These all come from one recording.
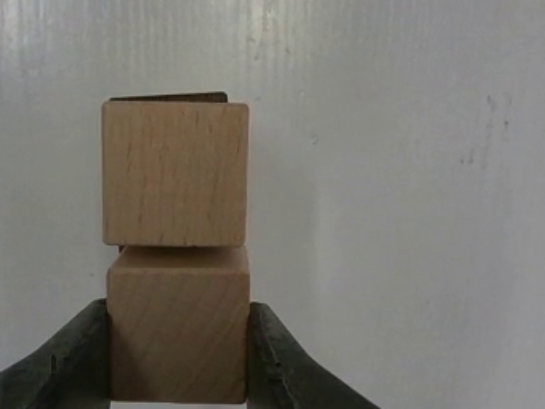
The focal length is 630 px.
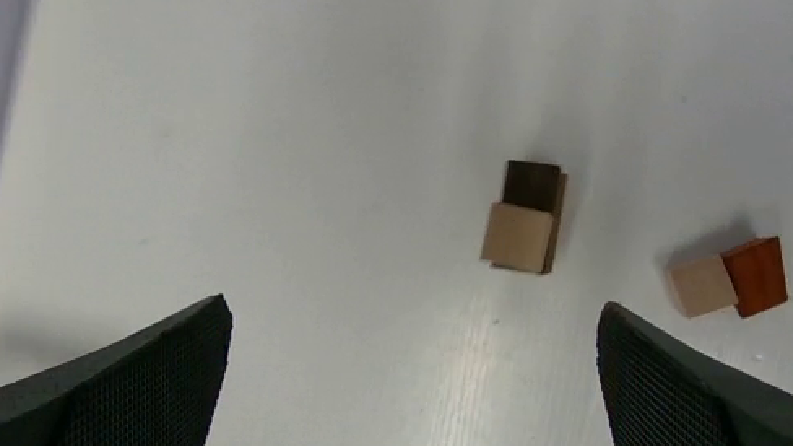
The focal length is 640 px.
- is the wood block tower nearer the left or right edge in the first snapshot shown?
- left
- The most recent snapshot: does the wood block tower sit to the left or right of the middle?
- right
